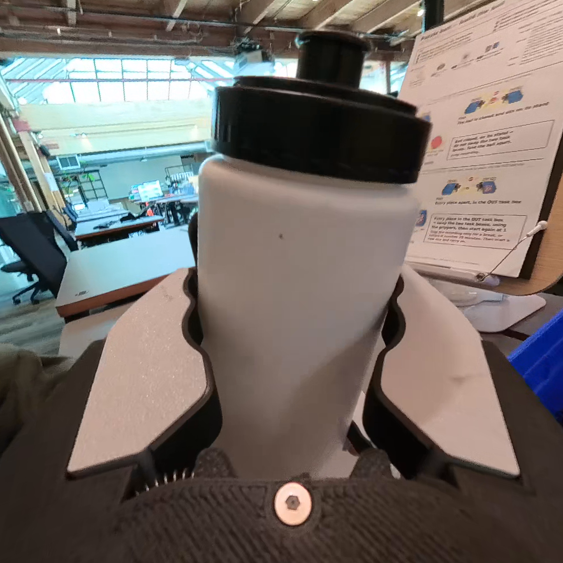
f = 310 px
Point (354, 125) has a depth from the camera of 3 inches.
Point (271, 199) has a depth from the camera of 3 inches.
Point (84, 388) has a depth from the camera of 3 inches.
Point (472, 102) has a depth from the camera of 19 inches.
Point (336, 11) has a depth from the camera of 197 inches.
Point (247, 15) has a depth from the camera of 195 inches.
